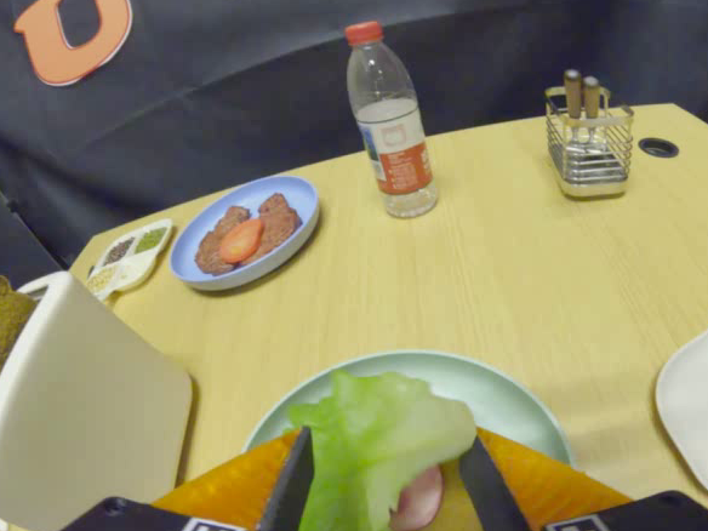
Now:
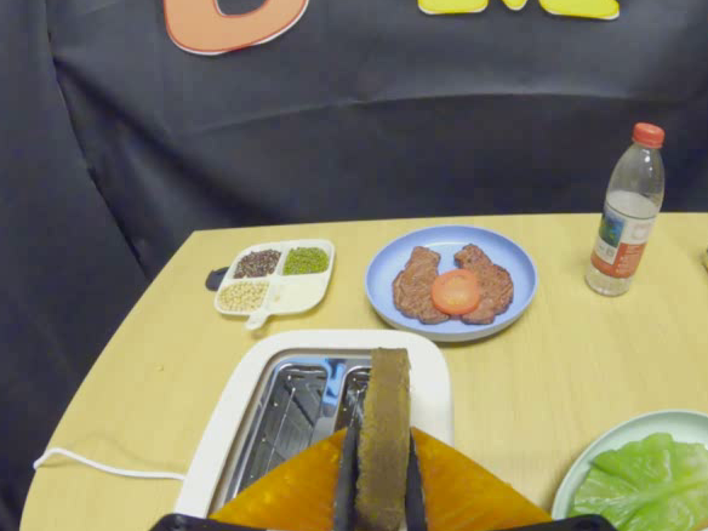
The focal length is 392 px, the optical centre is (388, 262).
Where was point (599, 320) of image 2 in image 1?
[389, 247]
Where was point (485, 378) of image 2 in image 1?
[248, 326]
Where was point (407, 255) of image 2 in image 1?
[221, 216]
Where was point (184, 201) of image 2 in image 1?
[89, 213]
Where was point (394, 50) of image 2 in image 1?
[207, 36]
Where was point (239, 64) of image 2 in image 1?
[94, 85]
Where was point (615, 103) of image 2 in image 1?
[439, 22]
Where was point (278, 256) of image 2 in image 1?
[133, 241]
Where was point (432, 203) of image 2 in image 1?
[282, 165]
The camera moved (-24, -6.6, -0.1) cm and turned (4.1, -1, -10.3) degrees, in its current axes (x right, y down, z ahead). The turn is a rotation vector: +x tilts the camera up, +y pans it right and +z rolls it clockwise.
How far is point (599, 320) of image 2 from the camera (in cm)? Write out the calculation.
Match in image 1: (389, 247)
Lens distortion: too large to triangulate
Estimated depth ≈ 41.1 cm
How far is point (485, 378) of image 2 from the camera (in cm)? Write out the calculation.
Match in image 1: (248, 326)
Lens distortion: too large to triangulate
Estimated depth ≈ 36.8 cm
